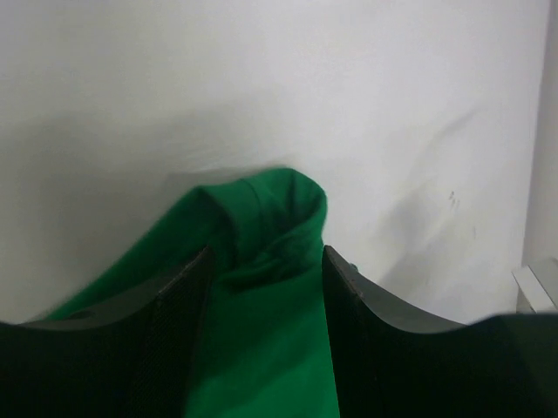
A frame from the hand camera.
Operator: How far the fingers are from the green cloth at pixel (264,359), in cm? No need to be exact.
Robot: ~6 cm
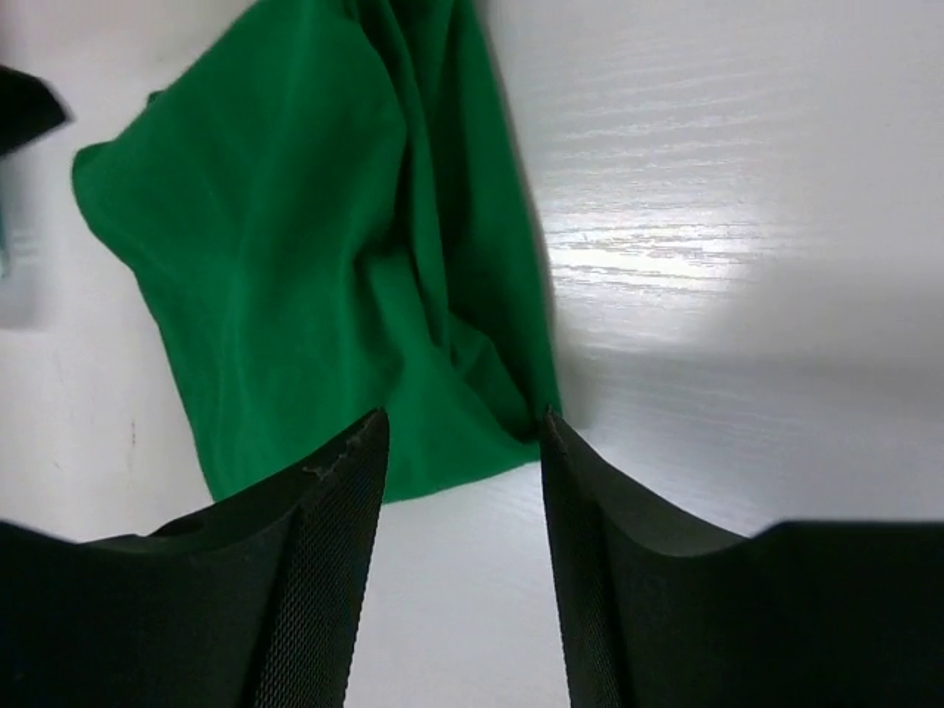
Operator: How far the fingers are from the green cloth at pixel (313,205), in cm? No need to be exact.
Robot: ~10 cm
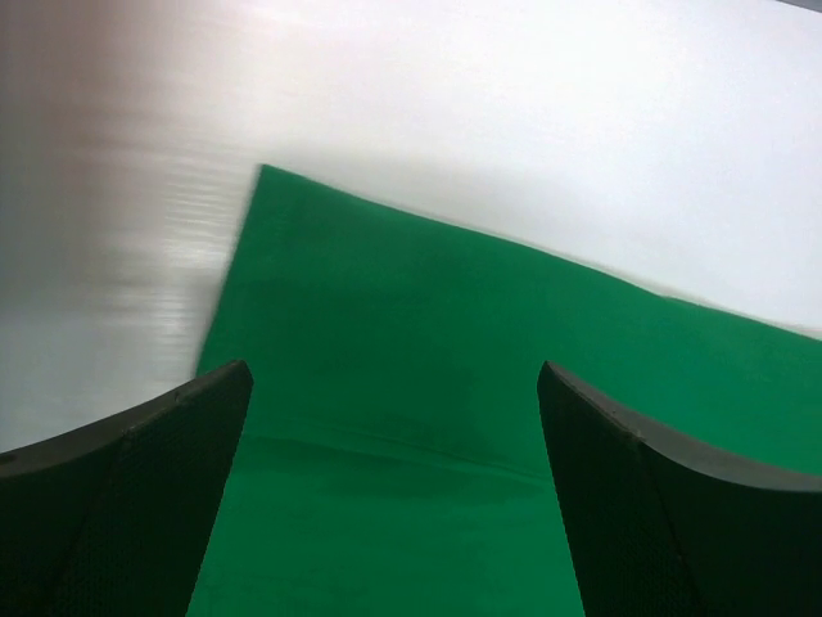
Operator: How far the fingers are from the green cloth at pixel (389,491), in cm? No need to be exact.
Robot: ~11 cm
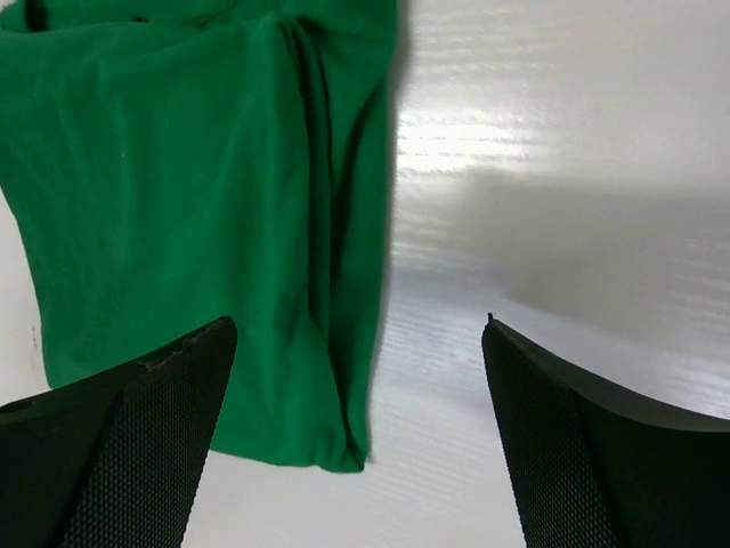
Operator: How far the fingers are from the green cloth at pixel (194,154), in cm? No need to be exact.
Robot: ~9 cm
